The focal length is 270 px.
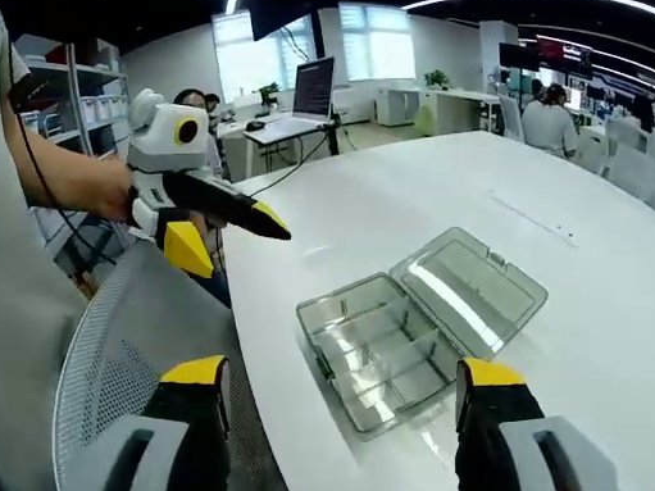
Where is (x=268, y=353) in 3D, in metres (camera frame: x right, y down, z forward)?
(-0.072, 0.130, 0.304)

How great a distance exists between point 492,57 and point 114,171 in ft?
20.154

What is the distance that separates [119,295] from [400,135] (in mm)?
4077

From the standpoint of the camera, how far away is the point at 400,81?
411.8cm

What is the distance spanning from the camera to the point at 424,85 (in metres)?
3.843

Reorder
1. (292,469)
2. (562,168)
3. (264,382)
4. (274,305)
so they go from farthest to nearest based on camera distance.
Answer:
(562,168) > (274,305) > (264,382) > (292,469)

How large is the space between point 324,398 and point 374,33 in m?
5.102

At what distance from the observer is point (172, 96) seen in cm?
312.3

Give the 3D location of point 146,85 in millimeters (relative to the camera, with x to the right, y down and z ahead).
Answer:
(-2753, -2399, 2864)

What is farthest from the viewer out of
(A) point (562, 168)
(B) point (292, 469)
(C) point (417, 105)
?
(C) point (417, 105)

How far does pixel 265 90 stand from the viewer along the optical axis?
8.095 ft

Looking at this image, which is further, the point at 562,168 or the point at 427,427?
the point at 562,168

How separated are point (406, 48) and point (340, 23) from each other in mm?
1305

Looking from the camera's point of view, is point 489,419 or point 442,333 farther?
point 442,333

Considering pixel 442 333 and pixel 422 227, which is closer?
pixel 442 333

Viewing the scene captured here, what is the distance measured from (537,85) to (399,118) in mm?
2428

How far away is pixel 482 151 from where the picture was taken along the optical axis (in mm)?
829

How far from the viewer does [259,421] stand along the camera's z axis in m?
0.245

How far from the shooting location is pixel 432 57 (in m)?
3.915

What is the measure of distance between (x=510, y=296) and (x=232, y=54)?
4401mm

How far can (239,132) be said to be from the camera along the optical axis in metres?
2.029

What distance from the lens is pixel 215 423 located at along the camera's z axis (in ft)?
0.211

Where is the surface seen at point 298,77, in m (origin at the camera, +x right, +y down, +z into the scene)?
(-0.131, -0.719, 0.996)
